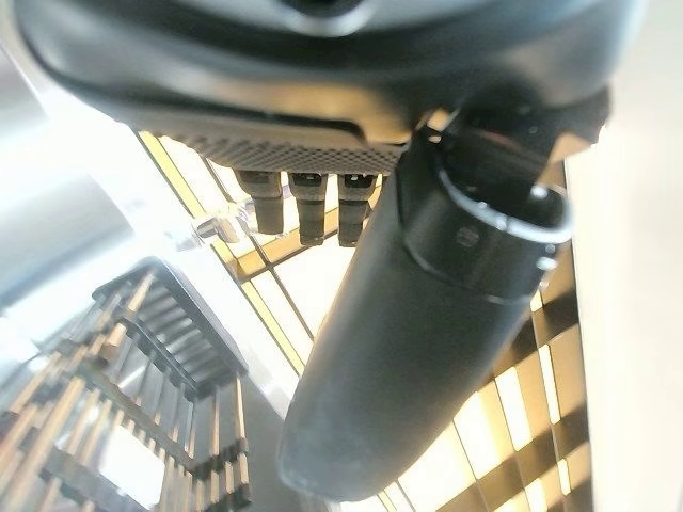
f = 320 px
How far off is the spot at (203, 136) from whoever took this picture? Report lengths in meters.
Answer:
~0.066 meters
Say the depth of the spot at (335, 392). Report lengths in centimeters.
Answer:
~6.9 centimeters
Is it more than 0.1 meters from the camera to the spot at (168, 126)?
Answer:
no
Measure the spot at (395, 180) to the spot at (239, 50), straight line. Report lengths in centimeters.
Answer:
~3.1 centimeters
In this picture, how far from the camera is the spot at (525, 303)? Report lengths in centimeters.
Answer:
~5.8 centimeters
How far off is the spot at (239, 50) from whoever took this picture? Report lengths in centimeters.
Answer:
~4.7 centimeters
